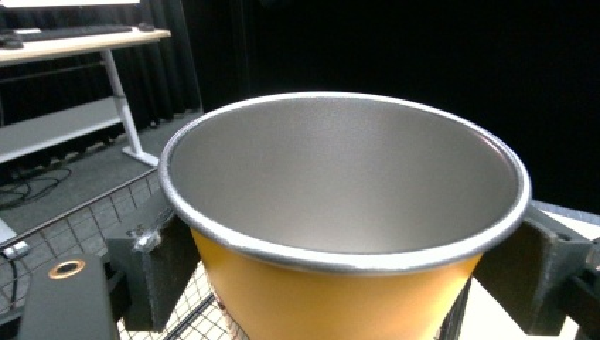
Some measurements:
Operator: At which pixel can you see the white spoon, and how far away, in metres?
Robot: not in this picture
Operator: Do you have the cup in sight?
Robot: yes
